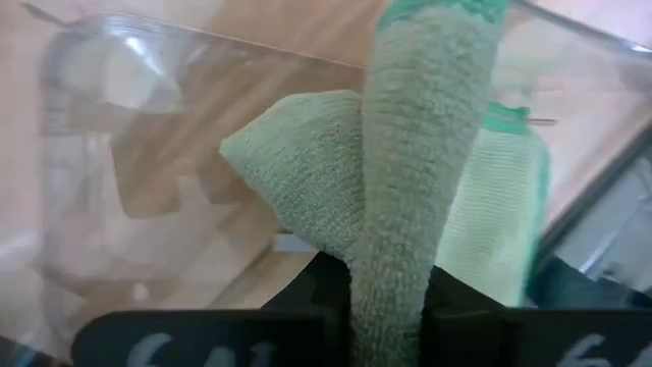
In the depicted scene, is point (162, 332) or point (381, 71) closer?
point (162, 332)

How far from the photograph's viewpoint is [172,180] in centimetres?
14.3

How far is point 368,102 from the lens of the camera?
0.261 ft

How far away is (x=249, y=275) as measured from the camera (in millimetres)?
166

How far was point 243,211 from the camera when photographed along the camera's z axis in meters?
0.156

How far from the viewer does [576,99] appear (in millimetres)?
205

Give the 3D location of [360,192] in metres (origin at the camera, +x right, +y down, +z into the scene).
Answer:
(0.008, 0.001, 0.084)

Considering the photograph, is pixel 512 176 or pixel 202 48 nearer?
pixel 202 48

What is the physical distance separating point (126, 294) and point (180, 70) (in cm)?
10.2

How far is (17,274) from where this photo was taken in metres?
0.133

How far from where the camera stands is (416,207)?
0.070m

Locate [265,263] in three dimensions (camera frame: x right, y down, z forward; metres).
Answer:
(-0.032, 0.039, 0.167)

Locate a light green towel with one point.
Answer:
(392,194)

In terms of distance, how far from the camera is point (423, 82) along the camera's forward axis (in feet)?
0.235

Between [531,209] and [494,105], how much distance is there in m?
0.056

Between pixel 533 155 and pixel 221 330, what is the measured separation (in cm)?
17.2

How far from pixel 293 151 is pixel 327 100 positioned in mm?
18

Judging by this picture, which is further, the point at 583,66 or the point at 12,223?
the point at 583,66
